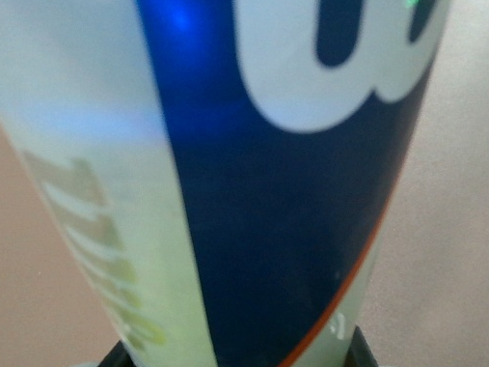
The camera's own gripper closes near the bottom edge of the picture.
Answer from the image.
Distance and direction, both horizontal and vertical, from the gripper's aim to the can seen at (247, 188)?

right 7 mm, then up 75 mm

